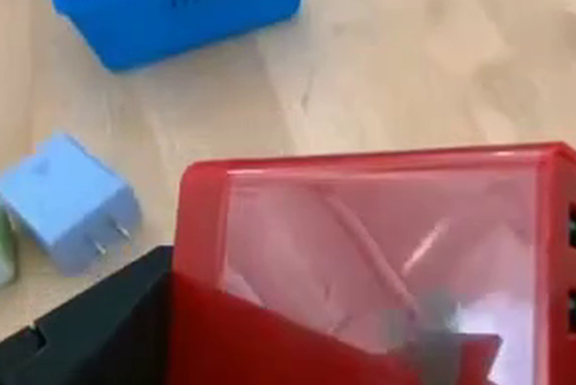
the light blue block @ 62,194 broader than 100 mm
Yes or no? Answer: No
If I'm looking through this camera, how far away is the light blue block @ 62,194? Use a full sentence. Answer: Seen from the camera, the light blue block @ 62,194 lies at a depth of 294 mm.
